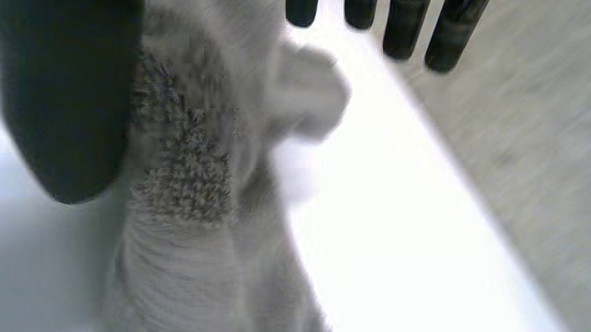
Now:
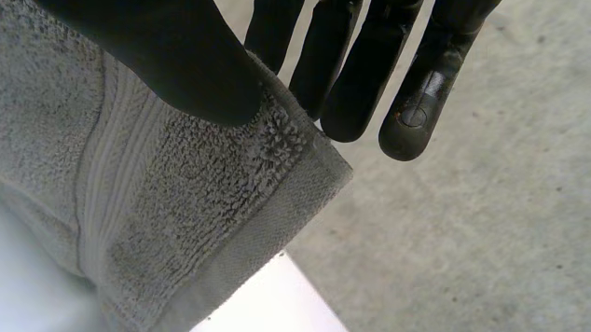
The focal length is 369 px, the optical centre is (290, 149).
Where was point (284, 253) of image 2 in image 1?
[526, 274]
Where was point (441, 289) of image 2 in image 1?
out of view
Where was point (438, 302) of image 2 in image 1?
out of view
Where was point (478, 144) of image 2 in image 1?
out of view
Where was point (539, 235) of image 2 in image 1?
out of view
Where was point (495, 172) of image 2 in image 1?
out of view
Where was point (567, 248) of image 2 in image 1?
out of view
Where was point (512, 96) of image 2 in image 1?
out of view
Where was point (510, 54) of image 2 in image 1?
out of view
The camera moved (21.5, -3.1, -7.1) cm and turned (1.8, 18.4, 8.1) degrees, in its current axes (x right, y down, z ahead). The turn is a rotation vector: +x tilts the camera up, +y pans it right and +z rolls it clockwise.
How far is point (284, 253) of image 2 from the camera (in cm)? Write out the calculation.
Same point in image 1: (526, 274)
Lens distortion: small
With the camera's turn undone = (526, 274) rotated by (-1.8, -18.4, -8.1) degrees = (398, 246)
Parallax in x = 398 - 284 = 114 px
Pixels from centre = 398 - 290 = 108 px
Depth = (focal length * move right - pixels from centre * move ahead) / parallax = (369 * 21.5 - 108 * (-7.1)) / 114 = (7933.5 - (-766.8)) / 114 = 8700.3 / 114 = 76.3 cm
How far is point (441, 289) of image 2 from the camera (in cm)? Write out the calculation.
Same point in image 1: out of view, so can't triangulate
Estimated depth ~ 67.5 cm
